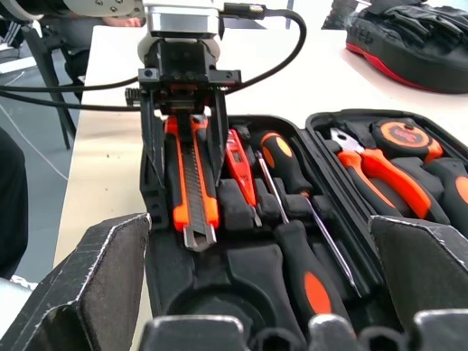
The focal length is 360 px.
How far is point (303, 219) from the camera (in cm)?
24.9
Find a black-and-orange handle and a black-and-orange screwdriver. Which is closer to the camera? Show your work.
Black-and-orange handle: pixel (398, 137), depth ≈ 33.3 cm
Black-and-orange screwdriver: pixel (314, 295), depth ≈ 19.6 cm
Compare the depths: 19.6 < 33.3
Answer: black-and-orange screwdriver
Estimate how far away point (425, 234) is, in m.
0.075
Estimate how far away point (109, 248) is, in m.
0.071
